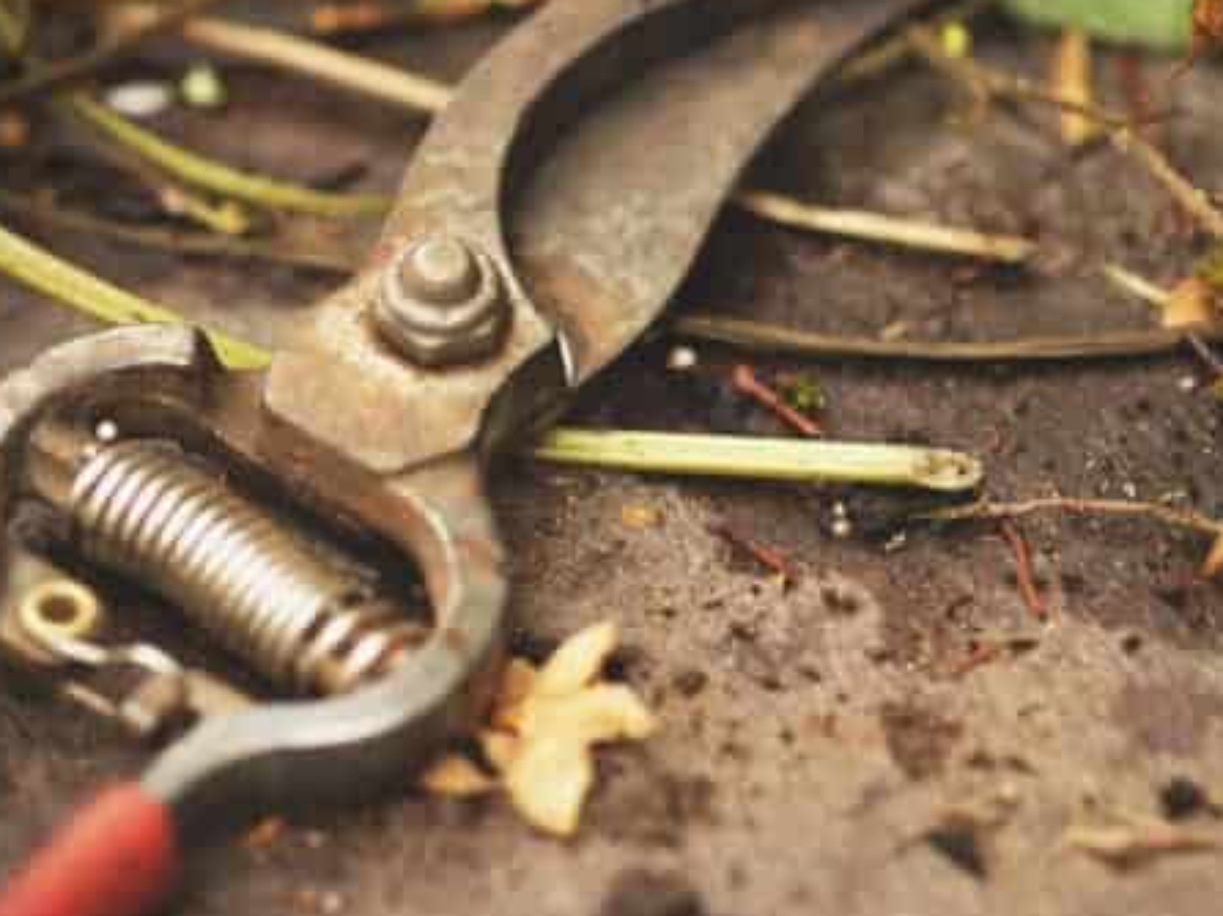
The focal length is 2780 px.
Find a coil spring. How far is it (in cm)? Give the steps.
Location: (231, 569)
Endpoints: (78, 470), (388, 667)
Span in the image = sqrt((388 - 78)**2 + (667 - 470)**2) = 367 px
Physical span ~ 3.9 cm
Depth = focal length * physical span / span in the image = 2780 * 3.9 / 367 = 29.5 cm
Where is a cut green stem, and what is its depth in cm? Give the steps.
Location: (763, 456)
Endpoints: (538, 445), (977, 473)
Span in the image = sqrt((977 - 538)**2 + (473 - 445)**2) = 440 px
Physical span ~ 5.1 cm
Depth = focal length * physical span / span in the image = 2780 * 5.1 / 440 = 32.2 cm
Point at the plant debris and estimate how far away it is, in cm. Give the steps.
Location: (549, 733)
Endpoints: (473, 796), (615, 626)
Span in the image = sqrt((615 - 473)**2 + (796 - 626)**2) = 222 px
Physical span ~ 2.4 cm
Depth = focal length * physical span / span in the image = 2780 * 2.4 / 222 = 30.1 cm
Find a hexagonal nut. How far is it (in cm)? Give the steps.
Location: (442, 319)
Endpoints: (371, 319), (508, 316)
Span in the image = sqrt((508 - 371)**2 + (319 - 316)**2) = 137 px
Physical span ~ 1.5 cm
Depth = focal length * physical span / span in the image = 2780 * 1.5 / 137 = 30.4 cm
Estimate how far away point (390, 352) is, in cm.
31.1
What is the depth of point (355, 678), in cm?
28.8
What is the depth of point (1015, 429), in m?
0.34
